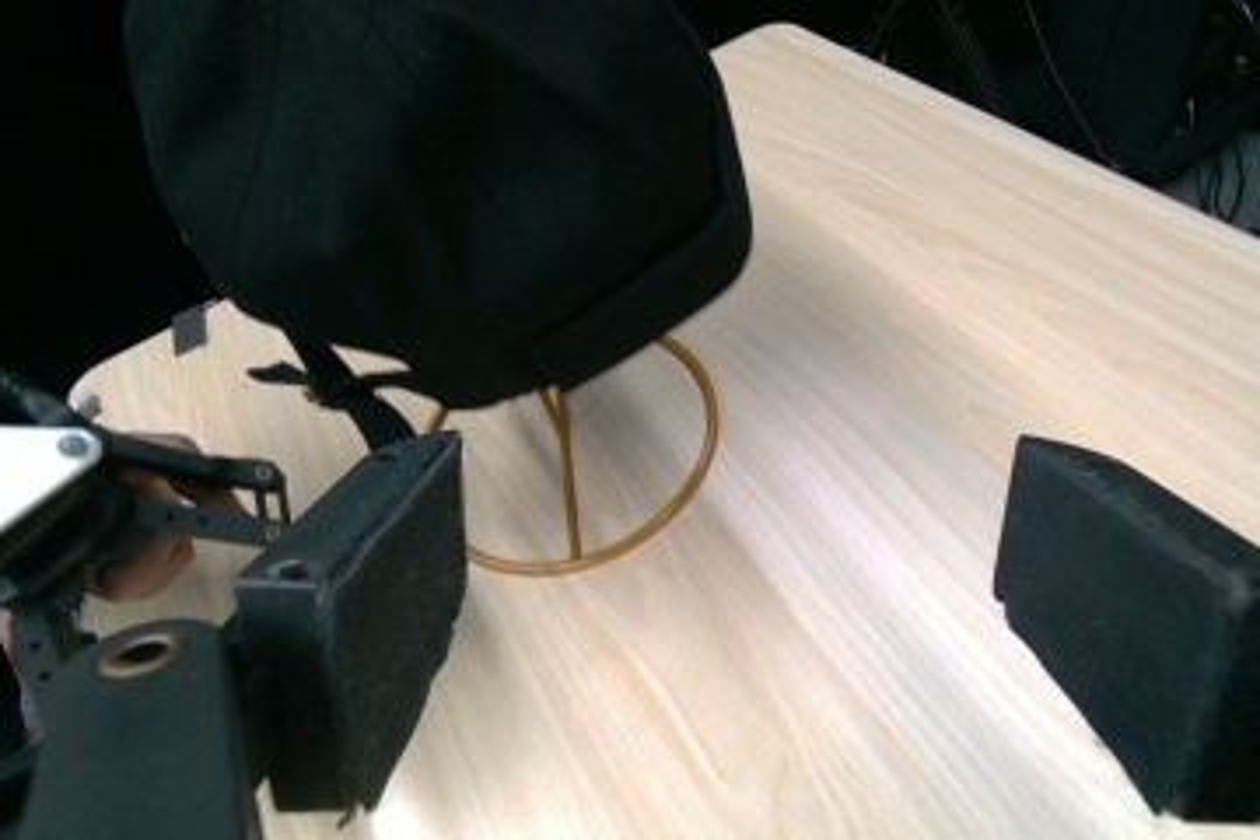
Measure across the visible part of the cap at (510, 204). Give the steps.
Actual size ≈ 17.3 cm
Opposite edges: (166, 204), (747, 204)
Size in the image = 747 − 166 = 581 px
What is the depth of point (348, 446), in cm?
42.3
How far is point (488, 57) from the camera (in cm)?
19.1
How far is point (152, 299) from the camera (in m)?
1.083
